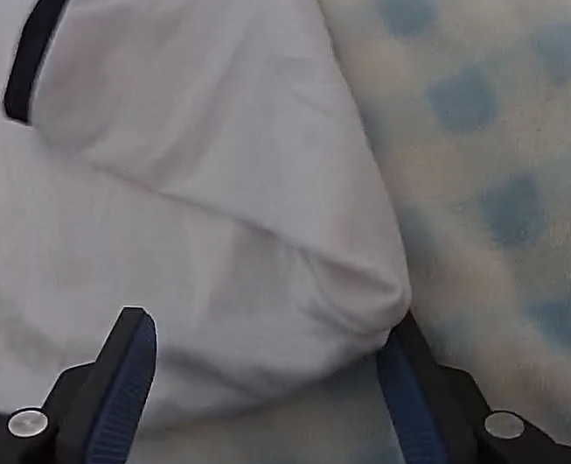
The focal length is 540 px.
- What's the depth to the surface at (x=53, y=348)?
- 169 millimeters.
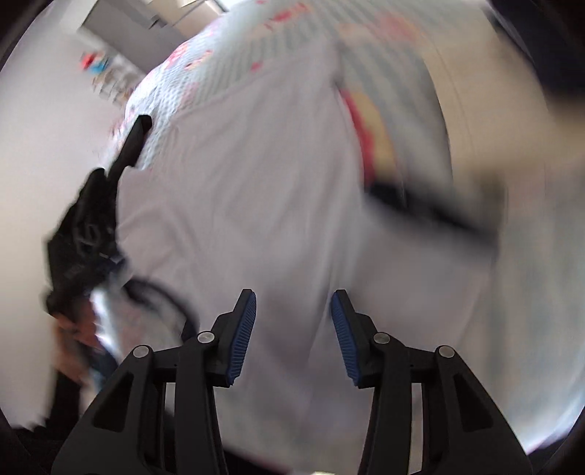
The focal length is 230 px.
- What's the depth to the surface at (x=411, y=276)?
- 134 millimeters.
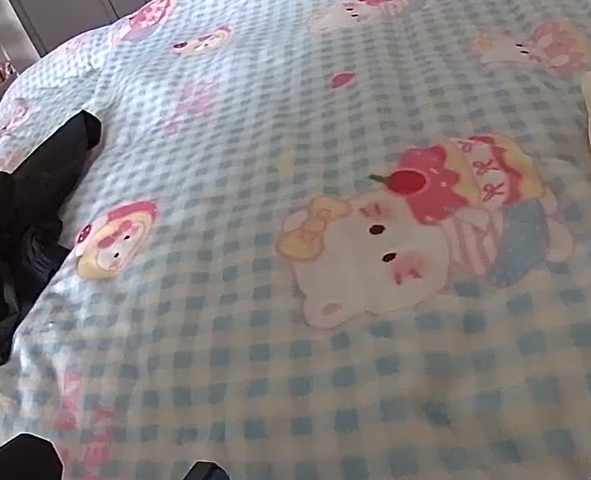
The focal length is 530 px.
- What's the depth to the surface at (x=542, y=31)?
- 560 millimeters.
